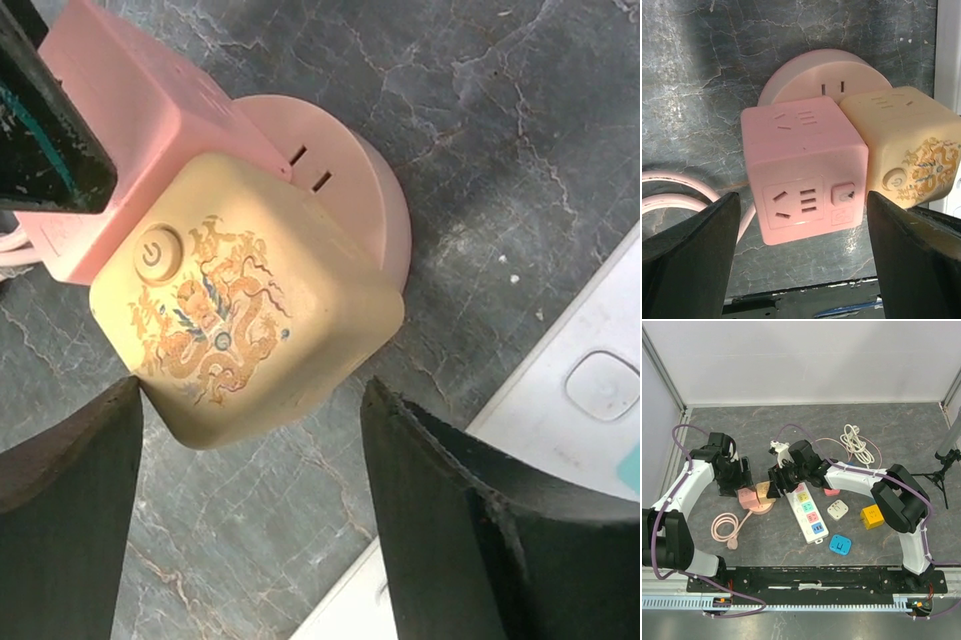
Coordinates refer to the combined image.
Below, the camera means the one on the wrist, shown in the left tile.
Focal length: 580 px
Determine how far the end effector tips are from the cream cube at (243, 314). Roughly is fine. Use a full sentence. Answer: The cream cube at (243, 314) lies roughly 27 mm from the fingertips.
